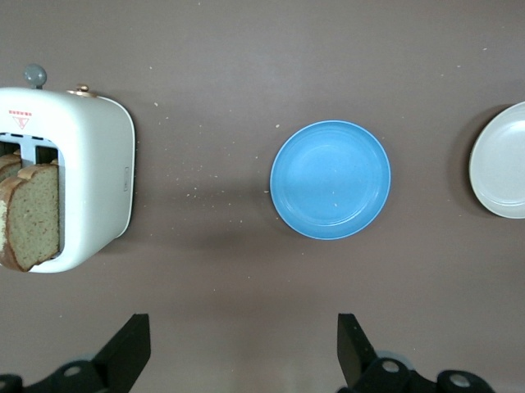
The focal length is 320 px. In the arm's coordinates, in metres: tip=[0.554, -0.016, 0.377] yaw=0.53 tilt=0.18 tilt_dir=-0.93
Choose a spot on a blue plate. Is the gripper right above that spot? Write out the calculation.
Blue plate: at (330, 171)
Going straight down, the gripper lands at: (254, 177)
Error right in the image ≈ 0.129 m
Error up in the image ≈ 0.008 m
Image right, in the arm's axes = (cos(yaw), sin(yaw)) = (cos(0.53), sin(0.53)) = (0.863, 0.506)
Image up, in the arm's axes = (-sin(yaw), cos(yaw)) = (-0.506, 0.863)
Move = error right × image right + error up × image up = 0.129 × (0.863, 0.506) + 0.008 × (-0.506, 0.863) = (0.107, 0.072) m
Target = tip + move = (0.554, -0.016) + (0.107, 0.072) = (0.661, 0.056) m
Length of the move = √(0.107² + 0.072²) = 0.129 m
Lined up (within 0.02 m)? 0.129 ≥ 0.02, so no
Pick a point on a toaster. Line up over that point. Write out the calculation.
Toaster: at (77, 127)
Going straight down, the gripper lands at: (254, 177)
Error right in the image ≈ -0.198 m
Error up in the image ≈ 0.094 m
Image right, in the arm's axes = (cos(yaw), sin(yaw)) = (cos(0.53), sin(0.53)) = (0.863, 0.506)
Image up, in the arm's axes = (-sin(yaw), cos(yaw)) = (-0.506, 0.863)
Move = error right × image right + error up × image up = -0.198 × (0.863, 0.506) + 0.094 × (-0.506, 0.863) = (-0.218, -0.019) m
Target = tip + move = (0.554, -0.016) + (-0.218, -0.019) = (0.336, -0.035) m
Length of the move = √((-0.218)² + (-0.019)²) = 0.219 m
Lined up already (within 0.02 m)? 0.219 ≥ 0.02, so no
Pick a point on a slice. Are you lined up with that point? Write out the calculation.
Slice: at (29, 235)
Going straight down, the gripper lands at: (254, 177)
Error right in the image ≈ -0.236 m
Error up in the image ≈ -0.016 m
Image right, in the arm's axes = (cos(yaw), sin(yaw)) = (cos(0.53), sin(0.53)) = (0.863, 0.506)
Image up, in the arm's axes = (-sin(yaw), cos(yaw)) = (-0.506, 0.863)
Move = error right × image right + error up × image up = -0.236 × (0.863, 0.506) + (-0.016) × (-0.506, 0.863) = (-0.196, -0.133) m
Target = tip + move = (0.554, -0.016) + (-0.196, -0.133) = (0.358, -0.149) m
Length of the move = √((-0.196)² + (-0.133)²) = 0.237 m
Lined up (within 0.02 m)? 0.237 ≥ 0.02, so no
